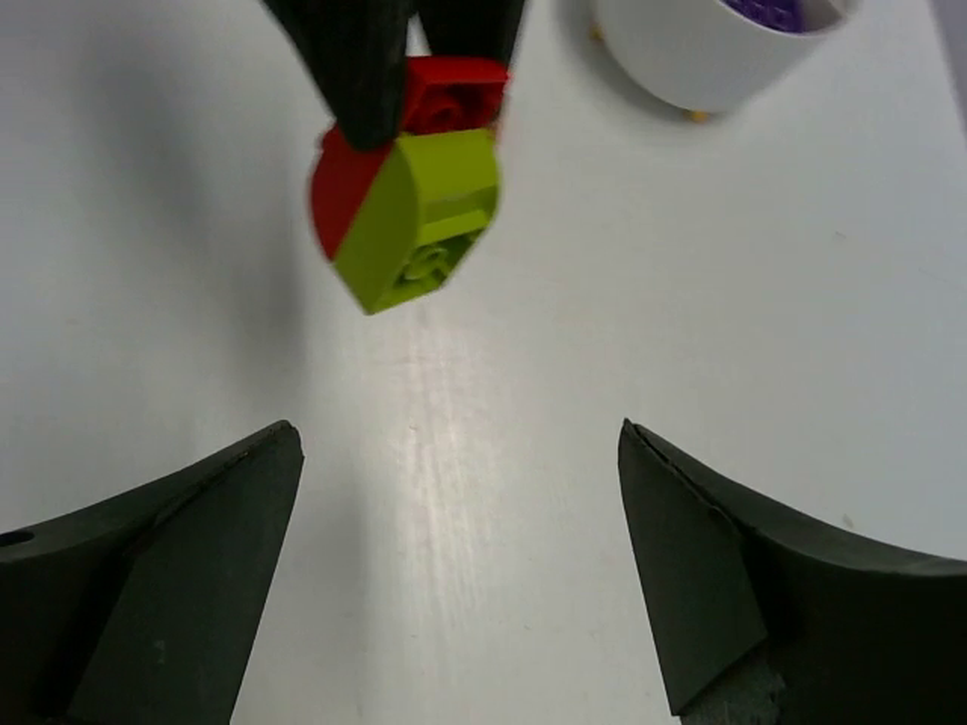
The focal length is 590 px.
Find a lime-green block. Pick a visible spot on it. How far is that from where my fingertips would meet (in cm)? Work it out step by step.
Where the fingertips would meet: pixel (458, 437), depth: about 14.9 cm
Lime-green block: pixel (428, 204), depth: about 14.0 cm
Ahead = object depth - fingertip depth = 14.0 - 14.9 = -0.9 cm
Right of the fingertips: about -0.7 cm
Down from the fingertips: about -5.6 cm
Total distance = sqrt(ahead^2 + right^2 + down^2) = sqrt((-0.9)^2 + (-0.7)^2 + (-5.6)^2) = 5.7 cm
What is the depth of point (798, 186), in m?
0.433
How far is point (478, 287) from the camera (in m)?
0.347
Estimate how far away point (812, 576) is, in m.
0.064
